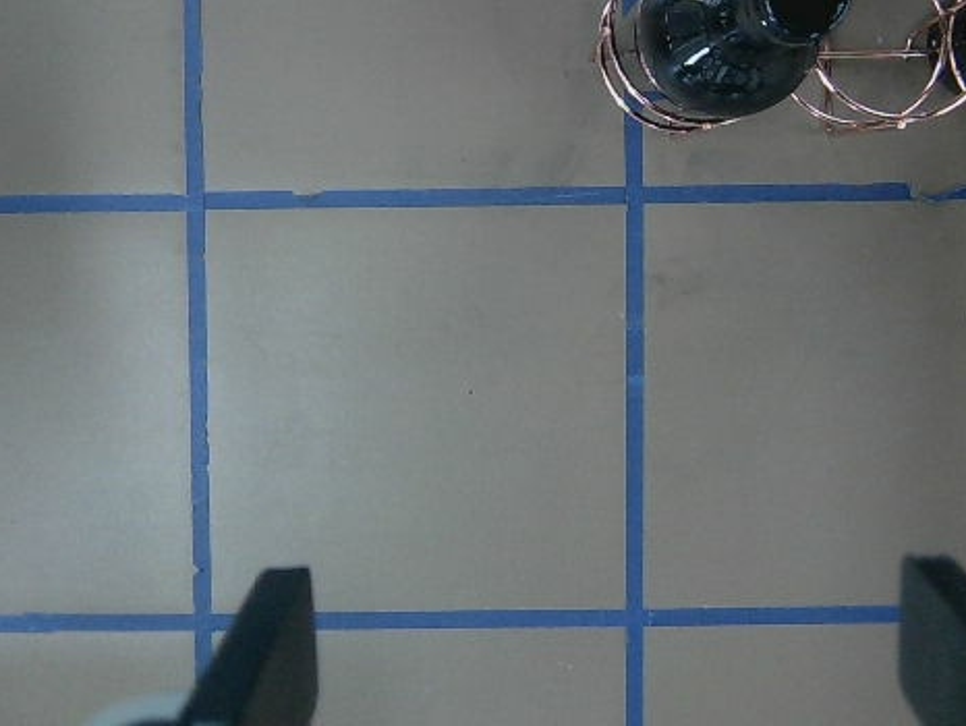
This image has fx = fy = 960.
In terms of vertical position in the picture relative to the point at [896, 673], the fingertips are further up.
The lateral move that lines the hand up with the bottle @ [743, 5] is 5.5 cm right.
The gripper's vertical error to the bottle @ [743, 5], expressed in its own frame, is 11.1 cm up.
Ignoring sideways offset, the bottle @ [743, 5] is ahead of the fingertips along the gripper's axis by 15.7 cm.
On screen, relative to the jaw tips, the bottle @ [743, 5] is higher.
